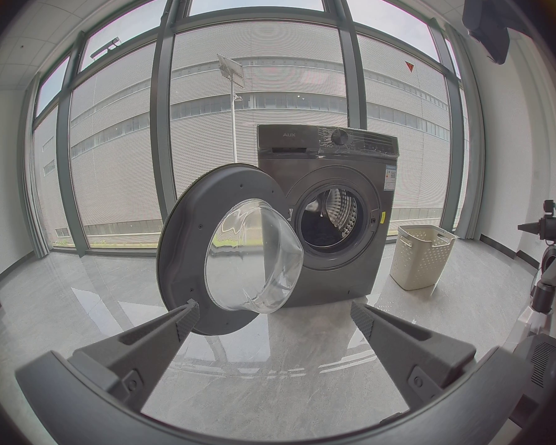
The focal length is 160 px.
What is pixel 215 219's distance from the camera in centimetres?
29.3

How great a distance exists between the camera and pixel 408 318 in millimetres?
629

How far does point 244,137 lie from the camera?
1.09 m

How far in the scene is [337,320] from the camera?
0.69m

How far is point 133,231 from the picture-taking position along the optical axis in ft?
4.03

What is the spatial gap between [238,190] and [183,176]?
3.553 ft

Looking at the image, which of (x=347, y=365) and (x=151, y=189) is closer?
(x=347, y=365)

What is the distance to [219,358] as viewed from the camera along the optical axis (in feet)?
1.66

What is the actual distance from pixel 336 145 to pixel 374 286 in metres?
0.86

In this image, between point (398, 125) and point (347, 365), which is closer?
point (347, 365)

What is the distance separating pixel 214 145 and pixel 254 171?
3.109 feet

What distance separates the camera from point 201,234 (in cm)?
27.0

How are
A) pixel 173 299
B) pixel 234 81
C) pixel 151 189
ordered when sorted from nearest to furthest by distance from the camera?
1. pixel 173 299
2. pixel 234 81
3. pixel 151 189

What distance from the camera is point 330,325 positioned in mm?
666

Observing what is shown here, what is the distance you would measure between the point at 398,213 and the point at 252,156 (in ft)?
4.75

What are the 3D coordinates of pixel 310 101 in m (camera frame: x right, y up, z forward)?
(0.249, 0.913, 1.039)

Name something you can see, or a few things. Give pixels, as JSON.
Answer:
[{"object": "dark drum", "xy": [331, 218]}]

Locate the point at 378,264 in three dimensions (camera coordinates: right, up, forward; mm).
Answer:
(516, -211, 741)
